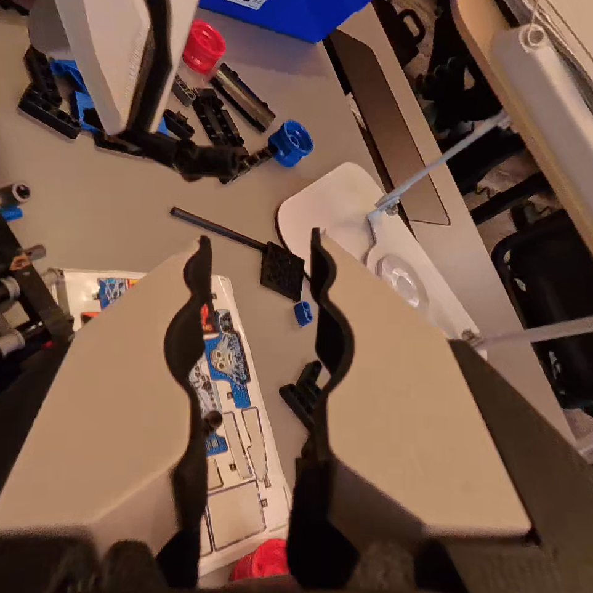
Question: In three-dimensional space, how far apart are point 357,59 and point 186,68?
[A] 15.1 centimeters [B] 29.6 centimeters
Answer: B

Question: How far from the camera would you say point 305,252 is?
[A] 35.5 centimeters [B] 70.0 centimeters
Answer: A

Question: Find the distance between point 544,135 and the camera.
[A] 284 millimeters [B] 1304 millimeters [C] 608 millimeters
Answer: A

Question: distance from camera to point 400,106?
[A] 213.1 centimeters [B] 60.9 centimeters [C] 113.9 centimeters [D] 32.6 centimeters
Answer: B

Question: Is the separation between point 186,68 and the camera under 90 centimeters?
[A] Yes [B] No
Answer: A

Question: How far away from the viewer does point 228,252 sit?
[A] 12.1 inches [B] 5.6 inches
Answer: A

